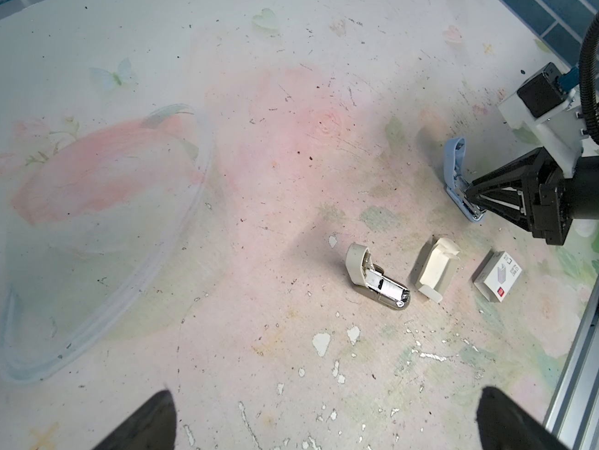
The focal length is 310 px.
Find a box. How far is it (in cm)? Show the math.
Position in the image: (500, 273)
Opposite edges: (484, 296), (512, 258)
Apparent span = √((512 − 484)² + (296 − 258)²) = 47 px
Physical span ≈ 5.8 cm
Distance from the camera = focal length × physical span ÷ apparent span = 310 × 5.8 ÷ 47 = 38.3 cm
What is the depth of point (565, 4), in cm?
54.8
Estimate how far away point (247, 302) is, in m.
0.30
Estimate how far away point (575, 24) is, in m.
0.56
